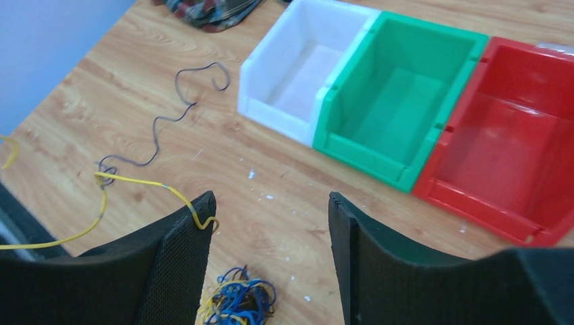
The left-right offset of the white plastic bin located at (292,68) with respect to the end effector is 1.7 centimetres right.
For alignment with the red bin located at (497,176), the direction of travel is right.
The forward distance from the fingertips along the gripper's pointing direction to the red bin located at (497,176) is 11.1 centimetres.
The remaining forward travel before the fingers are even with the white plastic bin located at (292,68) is 31.7 centimetres.
